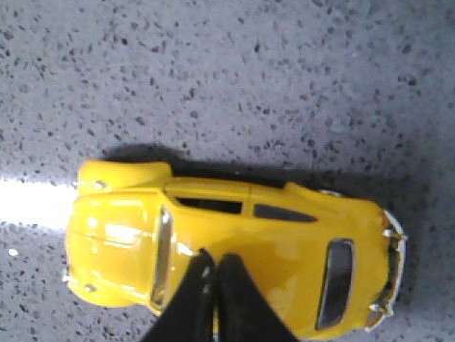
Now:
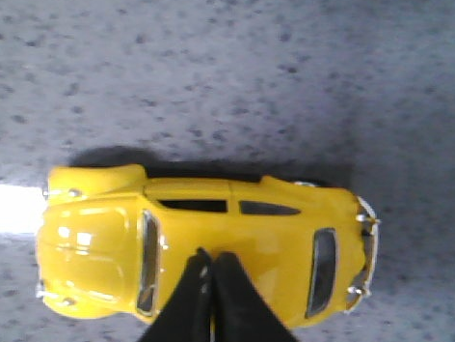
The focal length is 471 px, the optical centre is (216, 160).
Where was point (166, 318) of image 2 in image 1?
on the gripper
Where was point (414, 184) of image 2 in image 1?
out of view
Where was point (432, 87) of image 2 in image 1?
out of view
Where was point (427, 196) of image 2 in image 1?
out of view
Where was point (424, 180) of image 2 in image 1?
out of view
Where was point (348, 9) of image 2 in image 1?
out of view
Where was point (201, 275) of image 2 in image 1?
on the gripper
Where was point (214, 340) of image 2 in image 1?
on the gripper
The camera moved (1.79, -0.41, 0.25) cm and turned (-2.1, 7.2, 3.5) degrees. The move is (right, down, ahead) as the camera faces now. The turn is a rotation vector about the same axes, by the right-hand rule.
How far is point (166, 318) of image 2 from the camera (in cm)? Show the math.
Same point in image 1: it moves with the camera, so can't triangulate
Depth by eye ≈ 8.4 cm
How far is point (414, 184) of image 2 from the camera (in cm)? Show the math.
Same point in image 1: out of view, so can't triangulate
Depth by eye ≈ 16.8 cm
